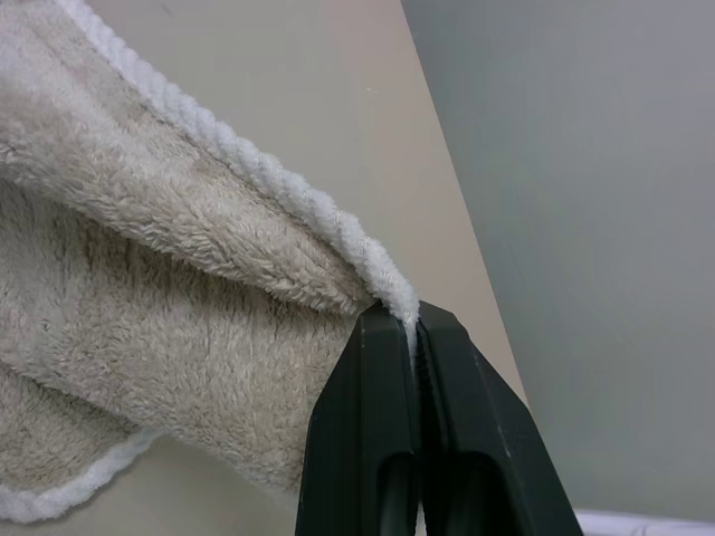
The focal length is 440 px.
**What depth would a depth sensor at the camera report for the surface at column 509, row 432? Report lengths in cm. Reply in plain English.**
That's 6.3cm.

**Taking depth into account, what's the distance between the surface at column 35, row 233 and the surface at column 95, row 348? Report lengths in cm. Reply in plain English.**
3.0cm

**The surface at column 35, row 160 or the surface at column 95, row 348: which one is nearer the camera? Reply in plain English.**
The surface at column 35, row 160 is in front.

